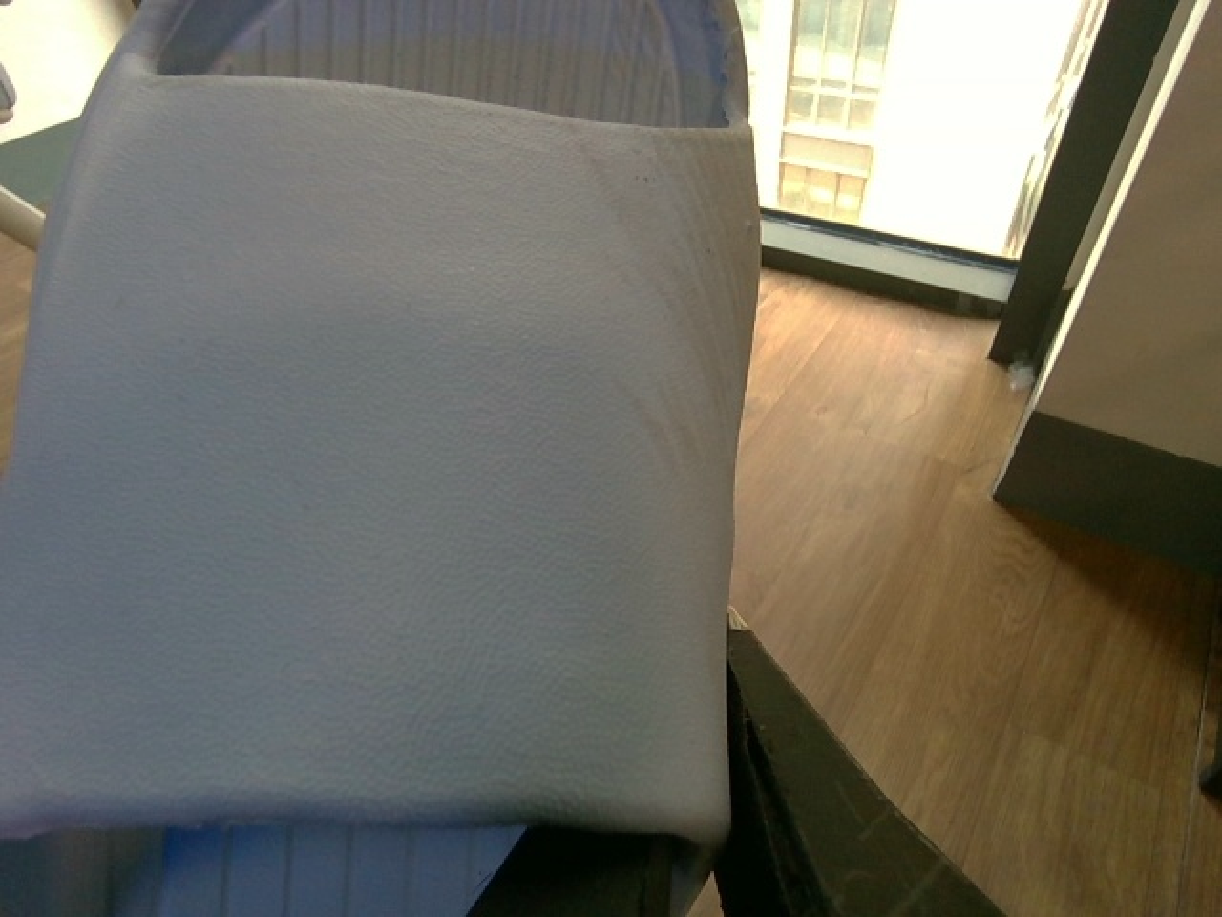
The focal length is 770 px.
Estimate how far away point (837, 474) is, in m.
0.77
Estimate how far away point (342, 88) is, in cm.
7.3
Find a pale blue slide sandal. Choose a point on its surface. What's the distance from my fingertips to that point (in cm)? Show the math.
Where the fingertips would meet: pixel (677, 629), depth ≈ 10.2 cm
Pale blue slide sandal: pixel (384, 440), depth ≈ 6.5 cm
Forward = object depth - fingertip depth = 6.5 - 10.2 = -3.7 cm
Right of the fingertips ≈ -2.8 cm
Down from the fingertips ≈ -2.4 cm
Straight-line distance = √(forward² + right² + down²) = √((-3.7)² + (-2.8)² + (-2.4)²) = 5.2 cm
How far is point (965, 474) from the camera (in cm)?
76.8
